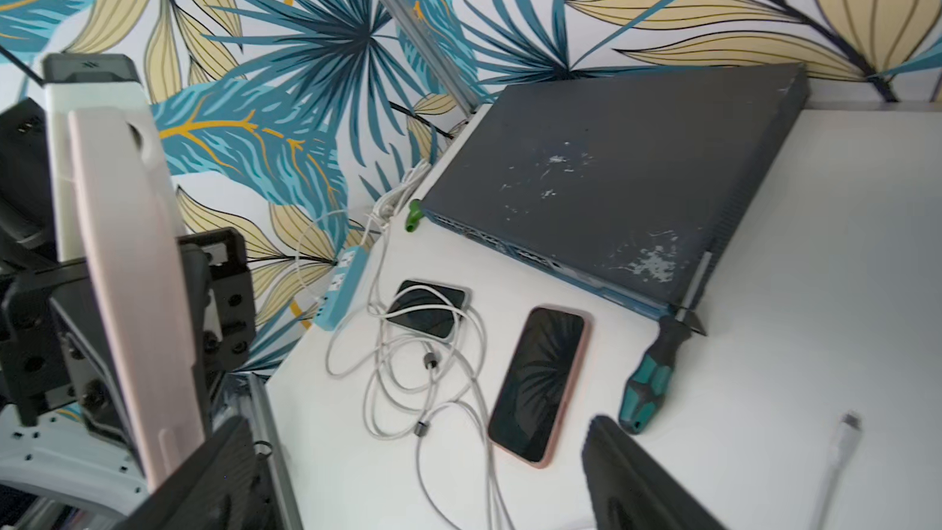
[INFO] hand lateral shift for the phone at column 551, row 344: right 14.6 cm
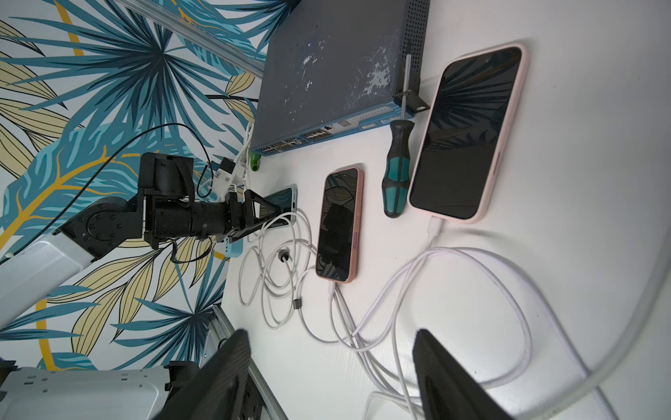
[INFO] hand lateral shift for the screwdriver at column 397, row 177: right 7.0 cm
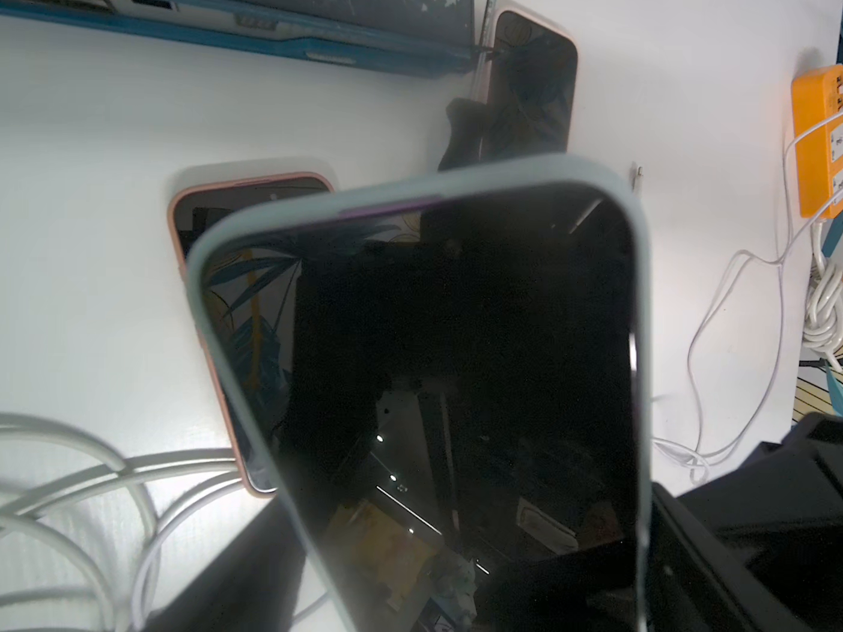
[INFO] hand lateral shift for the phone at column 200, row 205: left 12.6 cm
